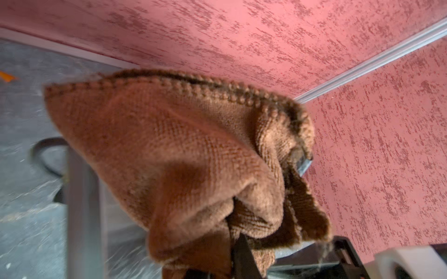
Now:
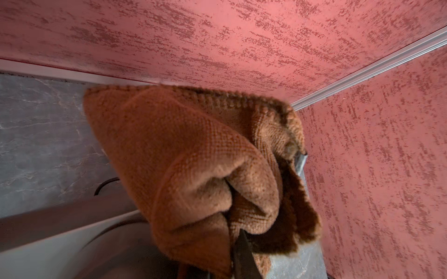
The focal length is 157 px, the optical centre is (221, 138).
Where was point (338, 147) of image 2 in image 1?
[328, 140]
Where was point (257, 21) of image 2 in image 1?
[262, 19]
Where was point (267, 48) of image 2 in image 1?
[269, 44]
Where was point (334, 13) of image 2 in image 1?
[324, 16]
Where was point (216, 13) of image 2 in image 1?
[231, 9]
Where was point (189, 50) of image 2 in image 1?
[203, 41]
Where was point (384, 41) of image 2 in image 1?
[365, 45]
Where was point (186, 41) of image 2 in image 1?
[203, 32]
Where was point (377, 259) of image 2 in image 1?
[364, 240]
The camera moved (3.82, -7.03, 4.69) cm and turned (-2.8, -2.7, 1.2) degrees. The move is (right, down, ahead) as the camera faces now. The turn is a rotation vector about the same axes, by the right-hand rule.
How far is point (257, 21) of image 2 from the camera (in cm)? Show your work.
Same point in image 1: (262, 19)
Lens distortion: small, but non-square pixels can throw off triangulation
Depth by eye ≈ 29.9 cm
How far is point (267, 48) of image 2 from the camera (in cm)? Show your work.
Same point in image 1: (269, 44)
Lens distortion: small, but non-square pixels can throw off triangulation
Depth by eye ≈ 37.3 cm
